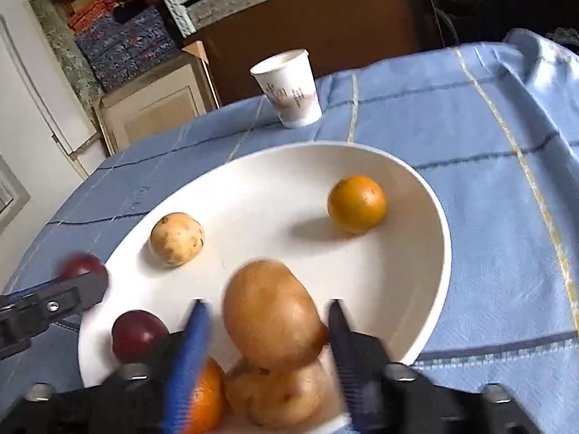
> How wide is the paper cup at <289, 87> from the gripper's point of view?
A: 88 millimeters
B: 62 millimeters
B
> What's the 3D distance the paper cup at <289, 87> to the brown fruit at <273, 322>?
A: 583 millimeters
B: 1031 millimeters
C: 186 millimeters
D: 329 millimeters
D
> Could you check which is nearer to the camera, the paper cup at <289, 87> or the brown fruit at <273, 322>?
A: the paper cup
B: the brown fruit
B
